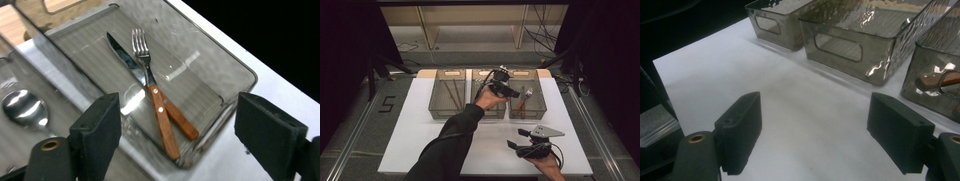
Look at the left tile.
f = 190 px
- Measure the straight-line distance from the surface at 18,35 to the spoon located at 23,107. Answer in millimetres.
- I get 126 mm.
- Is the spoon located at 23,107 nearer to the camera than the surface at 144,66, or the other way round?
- The spoon located at 23,107 is nearer.
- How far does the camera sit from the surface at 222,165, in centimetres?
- Around 24.7 cm.
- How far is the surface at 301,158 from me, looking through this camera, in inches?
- Roughly 2.5 in from the viewpoint.
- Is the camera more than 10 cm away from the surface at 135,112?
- yes
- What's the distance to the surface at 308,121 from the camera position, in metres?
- It's 0.313 m away.
